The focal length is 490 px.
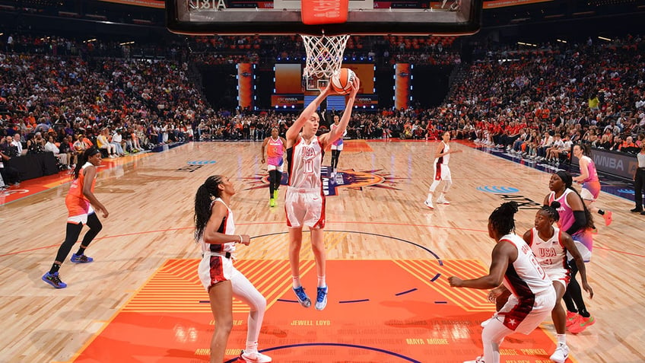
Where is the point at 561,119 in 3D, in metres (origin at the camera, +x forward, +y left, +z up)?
(22.44, -11.02, 2.84)

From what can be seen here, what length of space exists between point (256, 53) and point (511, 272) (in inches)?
1263

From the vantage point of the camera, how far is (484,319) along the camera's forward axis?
501 centimetres

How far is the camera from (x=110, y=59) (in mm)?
32469

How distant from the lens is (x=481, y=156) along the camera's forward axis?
802 inches

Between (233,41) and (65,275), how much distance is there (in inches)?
1203

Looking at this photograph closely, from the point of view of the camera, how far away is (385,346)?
14.6 ft

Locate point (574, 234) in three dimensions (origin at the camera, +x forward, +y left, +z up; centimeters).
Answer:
(489, -253, -53)

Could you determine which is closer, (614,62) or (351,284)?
(351,284)

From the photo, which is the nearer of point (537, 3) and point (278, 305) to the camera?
point (278, 305)

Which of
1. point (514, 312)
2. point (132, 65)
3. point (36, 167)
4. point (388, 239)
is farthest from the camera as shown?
point (132, 65)

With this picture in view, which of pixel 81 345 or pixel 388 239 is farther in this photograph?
pixel 388 239

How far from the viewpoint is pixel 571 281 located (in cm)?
469

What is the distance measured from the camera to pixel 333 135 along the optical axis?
4570mm

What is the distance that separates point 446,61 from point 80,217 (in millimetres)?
31674

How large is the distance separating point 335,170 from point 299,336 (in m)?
10.4

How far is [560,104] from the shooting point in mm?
24812

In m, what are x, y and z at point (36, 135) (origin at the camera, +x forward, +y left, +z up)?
(15.11, 8.88, 1.44)

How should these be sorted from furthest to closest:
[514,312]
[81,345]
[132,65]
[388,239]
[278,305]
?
[132,65]
[388,239]
[278,305]
[81,345]
[514,312]

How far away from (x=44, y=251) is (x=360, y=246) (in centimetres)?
484

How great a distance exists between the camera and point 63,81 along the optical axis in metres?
27.4

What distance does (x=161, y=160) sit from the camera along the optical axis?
19188 mm

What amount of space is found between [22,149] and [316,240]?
14208 millimetres
